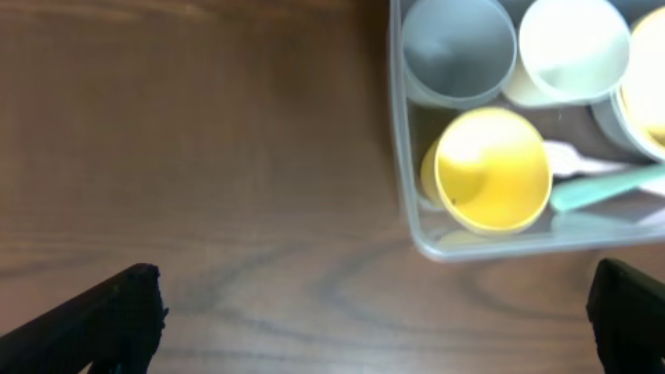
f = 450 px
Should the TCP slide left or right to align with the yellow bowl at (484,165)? Right
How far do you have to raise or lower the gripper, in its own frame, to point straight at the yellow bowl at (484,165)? 3.5 in down
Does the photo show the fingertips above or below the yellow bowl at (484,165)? Below
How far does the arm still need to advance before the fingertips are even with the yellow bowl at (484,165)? About 7.6 in
